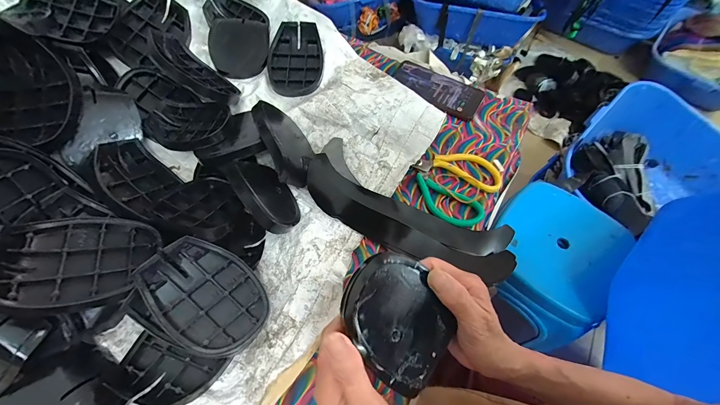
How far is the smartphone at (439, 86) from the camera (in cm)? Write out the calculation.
Edge pixels: (393, 74), (479, 107)
Physical size parallel to the image plane ≈ 16.1 cm
Size in pixels = √((479 - 393)² + (107 - 74)²) = 92 px
Focal length ≈ 310 px
Depth = focal length × physical size / size in pixels = 310 × 16.1 / 92 = 54.2 cm
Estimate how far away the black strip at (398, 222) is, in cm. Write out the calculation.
Edge pixels: (309, 162), (514, 270)
Physical size parallel to the image plane ≈ 30.6 cm
Size in pixels = √((514 - 309)² + (270 - 162)²) = 232 px
Depth = focal length × physical size / size in pixels = 310 × 30.6 / 232 = 40.9 cm
